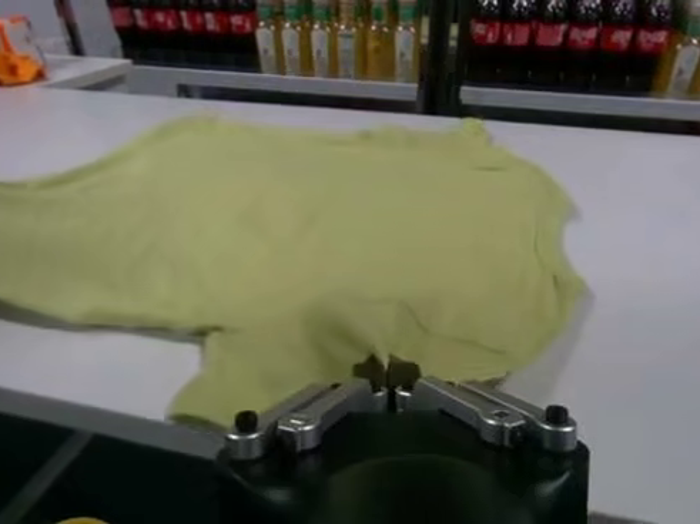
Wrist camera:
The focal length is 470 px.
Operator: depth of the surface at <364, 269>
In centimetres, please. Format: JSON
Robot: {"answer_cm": 35.8}
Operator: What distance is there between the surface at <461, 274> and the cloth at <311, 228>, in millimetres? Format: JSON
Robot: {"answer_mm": 134}
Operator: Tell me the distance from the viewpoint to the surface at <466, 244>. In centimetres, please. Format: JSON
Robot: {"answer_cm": 38.8}
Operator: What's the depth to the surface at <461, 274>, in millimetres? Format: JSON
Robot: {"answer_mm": 353}
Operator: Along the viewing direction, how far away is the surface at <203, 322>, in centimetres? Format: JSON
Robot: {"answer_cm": 31.2}
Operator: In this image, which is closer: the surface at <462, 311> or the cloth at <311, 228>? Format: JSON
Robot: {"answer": "surface at <462, 311>"}
